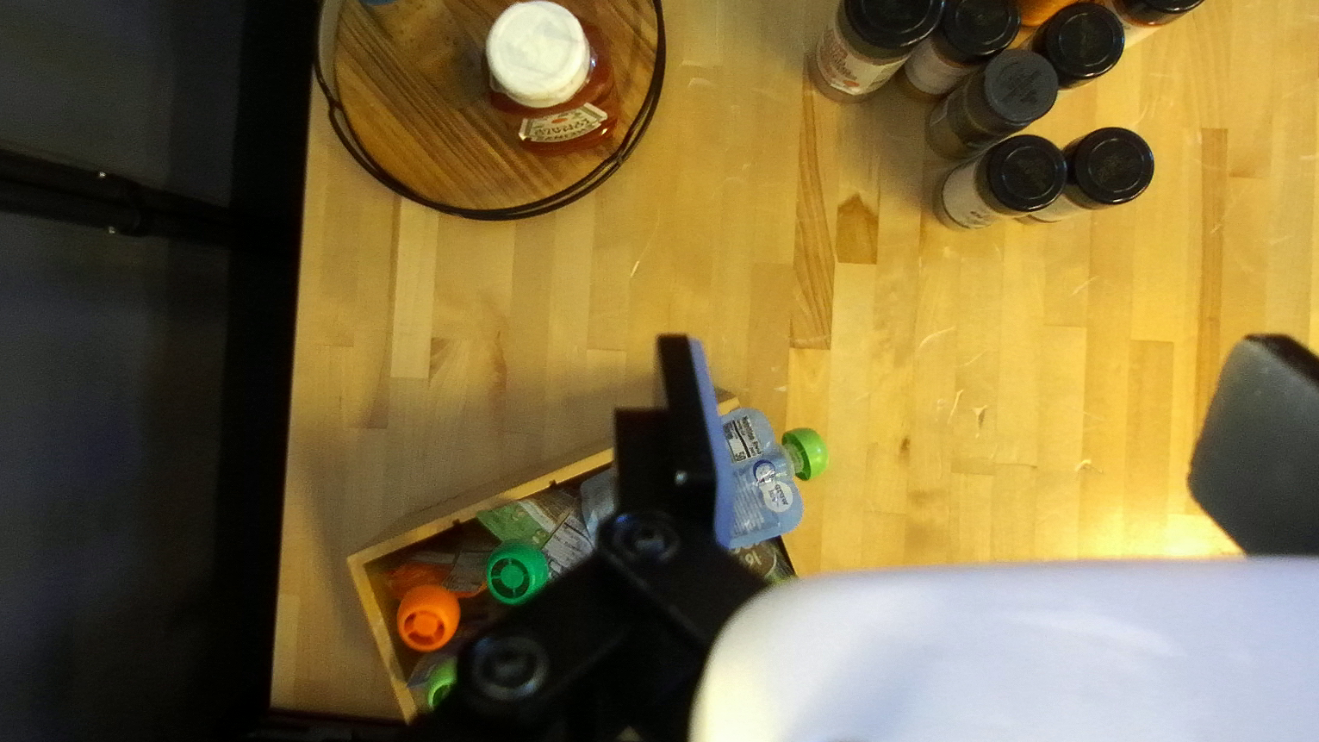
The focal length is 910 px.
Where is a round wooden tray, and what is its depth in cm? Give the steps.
Pixel: (426, 135)
Edges: (317, 76), (663, 24)
Size in pixels = sqrt((663 - 317)**2 + (76 - 24)**2) = 350 px
Physical size ~ 24.8 cm
Depth = focal length * physical size / size in pixels = 910 * 24.8 / 350 = 64.5 cm
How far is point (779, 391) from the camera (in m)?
0.630
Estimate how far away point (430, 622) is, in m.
0.477
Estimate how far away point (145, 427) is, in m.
0.742
